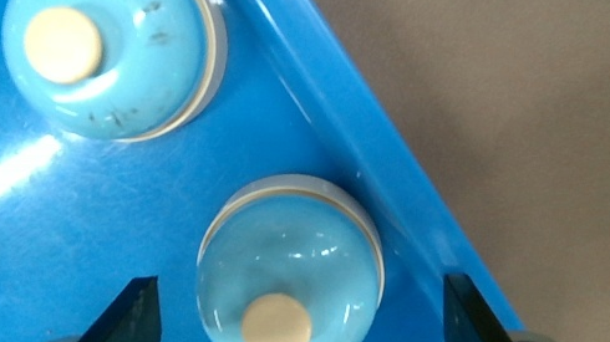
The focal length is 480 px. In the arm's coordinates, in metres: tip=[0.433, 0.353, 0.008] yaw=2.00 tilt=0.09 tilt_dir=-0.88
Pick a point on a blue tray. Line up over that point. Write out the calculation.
Blue tray: at (44, 234)
Spot straight below the gripper: (301, 284)
Gap right in the picture ≈ -0.097 m
Gap up in the picture ≈ 0.012 m
Picture right, in the arm's axes = (cos(yaw), sin(yaw)) = (cos(2.00), sin(2.00)) = (-0.416, 0.909)
Picture up, in the arm's axes = (-sin(yaw), cos(yaw)) = (-0.909, -0.416)
Move = gap right * picture right + gap up * picture up = -0.097 * (-0.416, 0.909) + 0.012 * (-0.909, -0.416) = (0.029, -0.093) m
New position = tip + move = (0.433, 0.353) + (0.029, -0.093) = (0.462, 0.260) m
Distance to move = sqrt(0.029^2 + (-0.093)^2) = 0.097 m
Lined up before moving (within 0.02 m)? 0.097 >= 0.02, so no
